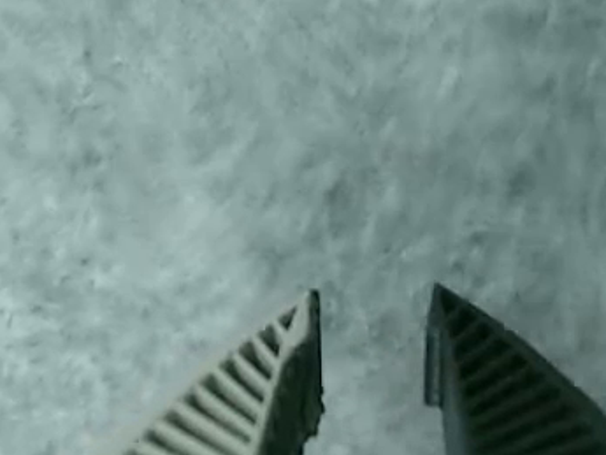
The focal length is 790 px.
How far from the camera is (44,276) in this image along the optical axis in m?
0.137

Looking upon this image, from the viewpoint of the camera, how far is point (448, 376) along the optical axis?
10.7cm

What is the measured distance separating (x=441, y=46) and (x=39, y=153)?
0.067 m

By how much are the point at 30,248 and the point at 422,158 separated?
6.5 cm

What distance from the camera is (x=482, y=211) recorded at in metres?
0.128

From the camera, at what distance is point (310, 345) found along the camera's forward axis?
113mm

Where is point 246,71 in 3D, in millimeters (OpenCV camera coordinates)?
(-9, -25, 130)

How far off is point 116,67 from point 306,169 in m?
0.034

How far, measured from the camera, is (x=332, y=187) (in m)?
0.130

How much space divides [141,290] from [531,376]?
6.6 centimetres

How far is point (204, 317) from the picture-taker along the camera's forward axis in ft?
0.442

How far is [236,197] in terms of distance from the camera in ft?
0.433

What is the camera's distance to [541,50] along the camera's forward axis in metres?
0.124

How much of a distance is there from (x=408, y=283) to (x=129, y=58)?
0.189 feet

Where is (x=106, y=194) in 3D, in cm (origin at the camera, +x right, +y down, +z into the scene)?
(-3.2, -0.5, 13.4)

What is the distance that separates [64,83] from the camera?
0.133 metres

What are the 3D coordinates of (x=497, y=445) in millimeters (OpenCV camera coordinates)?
(23, 26, 93)
